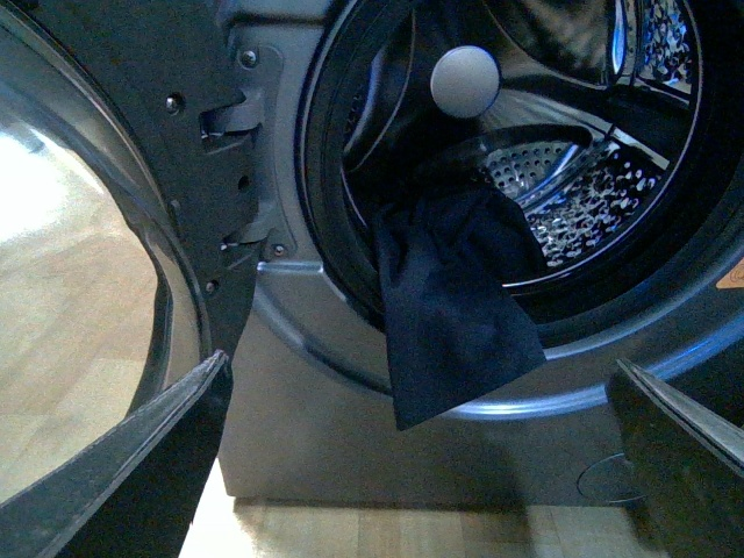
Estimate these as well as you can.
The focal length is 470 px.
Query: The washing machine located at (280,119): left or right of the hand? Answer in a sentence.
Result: The washing machine located at (280,119) is positioned to the gripper's left.
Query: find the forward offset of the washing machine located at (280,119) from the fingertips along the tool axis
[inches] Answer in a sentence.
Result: The washing machine located at (280,119) lies ahead of the gripper tips, along the gripper axis, by 10.4 in.
